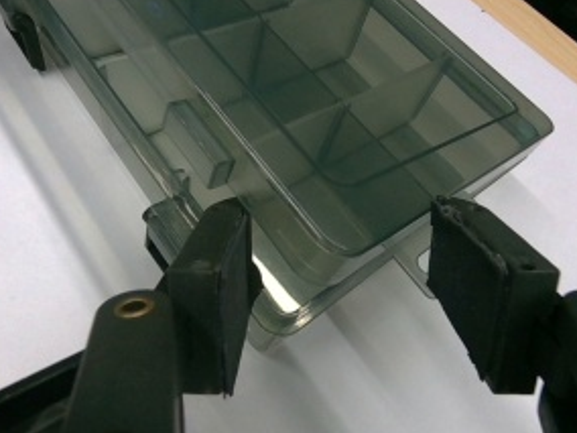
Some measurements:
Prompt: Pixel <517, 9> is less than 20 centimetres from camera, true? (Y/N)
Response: N.

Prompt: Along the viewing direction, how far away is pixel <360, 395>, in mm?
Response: It's about 143 millimetres away.

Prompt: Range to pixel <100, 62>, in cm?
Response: The depth is 12.4 centimetres.

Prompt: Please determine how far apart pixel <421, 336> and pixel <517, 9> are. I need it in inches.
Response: Looks like 12.5 inches.

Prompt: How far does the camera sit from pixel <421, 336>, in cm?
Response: The depth is 15.8 centimetres.

